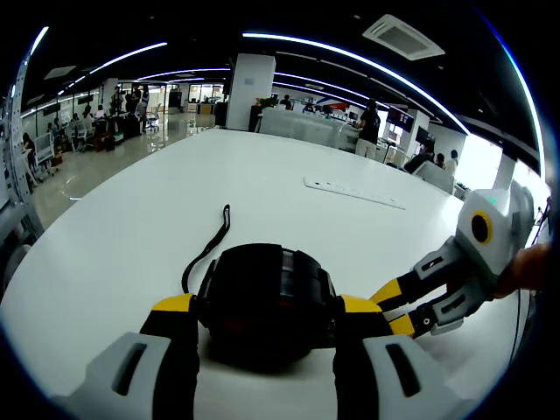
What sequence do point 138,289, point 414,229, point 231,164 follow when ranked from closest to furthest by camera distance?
point 138,289, point 414,229, point 231,164

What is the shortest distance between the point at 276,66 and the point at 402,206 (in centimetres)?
625.1

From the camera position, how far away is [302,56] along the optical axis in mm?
3648

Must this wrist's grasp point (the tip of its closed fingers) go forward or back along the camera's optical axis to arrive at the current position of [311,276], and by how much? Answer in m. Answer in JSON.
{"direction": "back", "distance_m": 0.022}

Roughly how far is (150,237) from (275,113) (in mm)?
973

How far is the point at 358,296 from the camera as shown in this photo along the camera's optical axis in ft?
0.572

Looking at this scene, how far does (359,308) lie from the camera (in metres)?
0.080

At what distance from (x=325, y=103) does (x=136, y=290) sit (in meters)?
6.576

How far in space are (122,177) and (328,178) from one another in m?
0.517

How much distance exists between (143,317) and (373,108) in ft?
10.272

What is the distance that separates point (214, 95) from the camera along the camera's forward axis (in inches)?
191.02

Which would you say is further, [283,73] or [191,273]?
[283,73]

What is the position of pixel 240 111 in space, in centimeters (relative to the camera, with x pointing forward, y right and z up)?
(456.0, -94.6, 280.8)

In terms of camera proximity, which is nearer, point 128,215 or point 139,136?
point 128,215

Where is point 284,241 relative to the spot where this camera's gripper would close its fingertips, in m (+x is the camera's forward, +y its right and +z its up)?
(0.119, 0.010, 0.020)

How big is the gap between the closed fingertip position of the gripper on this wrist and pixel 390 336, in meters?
0.077

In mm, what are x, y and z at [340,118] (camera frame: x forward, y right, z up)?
(5164, 2163, 3033)

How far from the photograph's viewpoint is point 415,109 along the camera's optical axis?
164.12 inches

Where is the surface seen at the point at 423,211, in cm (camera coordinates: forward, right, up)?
(44.0, 46.6, 0.2)

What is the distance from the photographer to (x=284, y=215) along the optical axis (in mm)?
287

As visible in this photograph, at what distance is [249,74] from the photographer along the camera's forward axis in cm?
408.4

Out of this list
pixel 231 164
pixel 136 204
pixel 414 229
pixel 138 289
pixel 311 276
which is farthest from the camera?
pixel 231 164

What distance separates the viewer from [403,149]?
394.5 cm

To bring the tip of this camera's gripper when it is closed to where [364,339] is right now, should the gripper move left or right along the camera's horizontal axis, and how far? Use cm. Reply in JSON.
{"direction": "right", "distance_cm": 3.5}

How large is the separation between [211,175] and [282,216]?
0.620ft

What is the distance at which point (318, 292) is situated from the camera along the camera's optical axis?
8.9cm

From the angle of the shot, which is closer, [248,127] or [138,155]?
[138,155]
